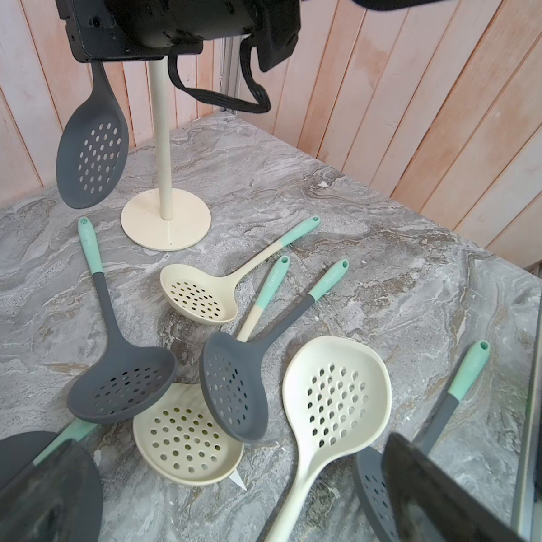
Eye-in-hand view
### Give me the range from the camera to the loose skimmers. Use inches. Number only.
12.9

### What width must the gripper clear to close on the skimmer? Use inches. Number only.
2.4

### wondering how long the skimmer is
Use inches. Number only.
4.1

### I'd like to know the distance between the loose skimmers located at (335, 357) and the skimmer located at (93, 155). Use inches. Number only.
12.1

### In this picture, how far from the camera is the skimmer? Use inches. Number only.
11.2

